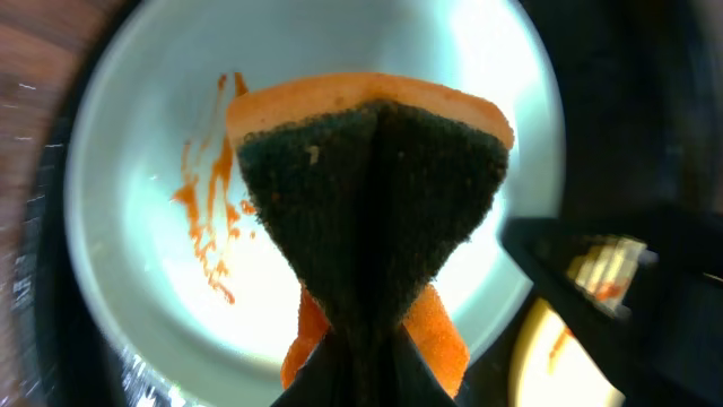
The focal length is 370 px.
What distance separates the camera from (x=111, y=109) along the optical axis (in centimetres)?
11.2

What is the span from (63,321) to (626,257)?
275 millimetres

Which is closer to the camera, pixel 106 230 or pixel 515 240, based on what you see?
pixel 106 230

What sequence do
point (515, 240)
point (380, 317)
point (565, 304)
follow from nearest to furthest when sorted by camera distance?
point (380, 317) → point (565, 304) → point (515, 240)

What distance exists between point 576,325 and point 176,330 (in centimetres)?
15.3

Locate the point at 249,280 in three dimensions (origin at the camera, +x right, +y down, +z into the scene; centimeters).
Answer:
(-4.5, 3.0, 14.2)

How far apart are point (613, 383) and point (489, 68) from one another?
5.03 inches

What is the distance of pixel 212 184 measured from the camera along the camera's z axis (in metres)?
0.127

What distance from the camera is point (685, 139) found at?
225mm

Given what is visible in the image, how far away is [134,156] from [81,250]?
0.034 metres

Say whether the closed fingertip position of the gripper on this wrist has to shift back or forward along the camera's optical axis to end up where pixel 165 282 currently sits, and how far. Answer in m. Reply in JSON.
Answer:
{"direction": "forward", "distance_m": 0.035}

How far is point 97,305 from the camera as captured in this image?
12.0cm

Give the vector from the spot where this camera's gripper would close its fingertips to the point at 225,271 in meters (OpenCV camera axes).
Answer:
(-0.051, -0.008, 0.042)

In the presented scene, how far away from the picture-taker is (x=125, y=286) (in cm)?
12.4

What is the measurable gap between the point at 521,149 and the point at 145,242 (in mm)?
165

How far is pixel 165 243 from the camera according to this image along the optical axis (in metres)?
0.127

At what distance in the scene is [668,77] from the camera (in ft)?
0.682

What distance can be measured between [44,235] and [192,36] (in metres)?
0.077

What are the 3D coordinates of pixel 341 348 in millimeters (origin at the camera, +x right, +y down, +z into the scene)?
(-5, 29, 72)

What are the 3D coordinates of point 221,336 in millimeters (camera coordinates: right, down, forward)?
(-57, 52, 145)

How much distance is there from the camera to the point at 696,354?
0.111 meters

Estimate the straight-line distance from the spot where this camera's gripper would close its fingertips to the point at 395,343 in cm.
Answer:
2.3

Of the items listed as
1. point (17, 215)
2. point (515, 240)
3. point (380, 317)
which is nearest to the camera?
point (380, 317)

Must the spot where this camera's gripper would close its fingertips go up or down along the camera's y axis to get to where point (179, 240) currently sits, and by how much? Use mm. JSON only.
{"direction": "up", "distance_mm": 21}

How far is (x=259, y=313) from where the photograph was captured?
0.482 feet
